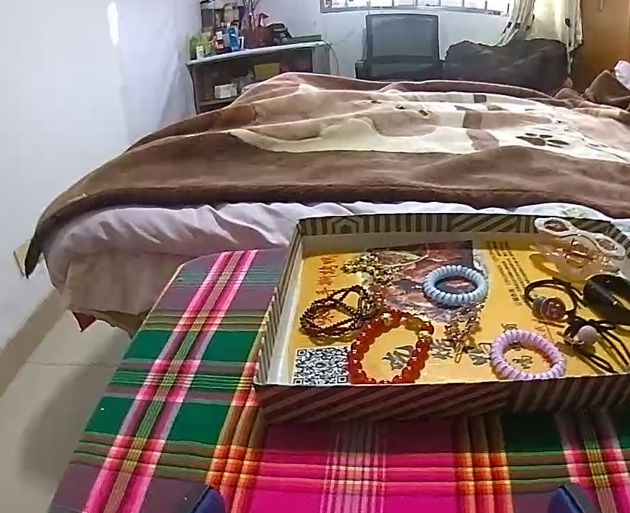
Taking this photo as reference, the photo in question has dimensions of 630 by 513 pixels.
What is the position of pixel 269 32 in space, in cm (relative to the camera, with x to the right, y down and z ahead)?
(-32.2, -138.6, 251.5)

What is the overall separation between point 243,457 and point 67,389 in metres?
1.087

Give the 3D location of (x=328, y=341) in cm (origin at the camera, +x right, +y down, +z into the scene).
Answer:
(1.0, 6.1, 32.3)

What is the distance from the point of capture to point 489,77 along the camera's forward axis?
84.15 inches

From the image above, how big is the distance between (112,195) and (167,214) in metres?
0.123

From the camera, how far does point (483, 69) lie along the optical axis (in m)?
2.168

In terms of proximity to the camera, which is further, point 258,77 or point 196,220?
point 258,77

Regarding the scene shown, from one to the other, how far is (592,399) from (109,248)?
2.254 feet

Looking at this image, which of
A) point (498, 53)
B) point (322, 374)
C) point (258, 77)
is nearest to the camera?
point (322, 374)

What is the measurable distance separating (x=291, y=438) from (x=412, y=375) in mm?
88

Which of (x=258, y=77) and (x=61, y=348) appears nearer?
(x=61, y=348)

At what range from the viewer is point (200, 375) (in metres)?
0.311

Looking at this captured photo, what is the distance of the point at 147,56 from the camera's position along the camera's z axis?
1971 mm

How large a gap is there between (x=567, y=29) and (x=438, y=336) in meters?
2.705

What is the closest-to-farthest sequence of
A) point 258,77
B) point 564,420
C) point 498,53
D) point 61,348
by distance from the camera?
point 564,420 < point 61,348 < point 498,53 < point 258,77

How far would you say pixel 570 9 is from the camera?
2.076 meters

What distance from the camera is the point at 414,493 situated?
0.207 metres

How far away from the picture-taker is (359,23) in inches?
99.61

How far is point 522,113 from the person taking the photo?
135.7 cm

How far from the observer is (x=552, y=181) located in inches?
28.97

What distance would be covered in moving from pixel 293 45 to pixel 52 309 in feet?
5.885

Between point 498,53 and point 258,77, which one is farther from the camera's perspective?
point 258,77

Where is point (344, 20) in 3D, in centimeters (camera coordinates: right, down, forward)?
(11.8, -149.2, 253.4)
